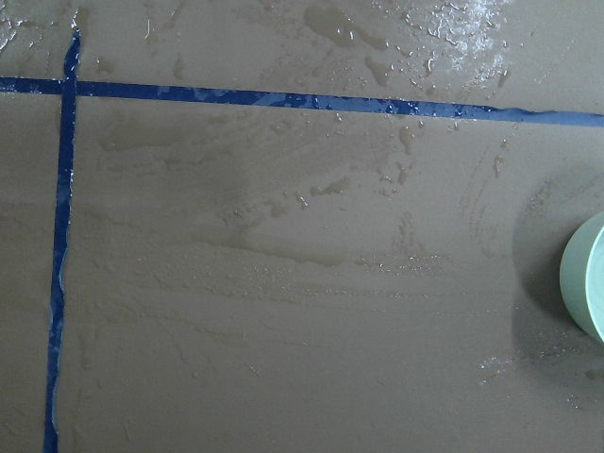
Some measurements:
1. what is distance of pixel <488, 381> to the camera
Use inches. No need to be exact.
12 inches
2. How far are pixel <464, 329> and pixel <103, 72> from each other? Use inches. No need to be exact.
12 inches
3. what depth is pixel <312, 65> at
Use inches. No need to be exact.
12 inches
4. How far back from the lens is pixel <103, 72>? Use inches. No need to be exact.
12 inches
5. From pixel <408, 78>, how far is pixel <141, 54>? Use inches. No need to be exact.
7 inches
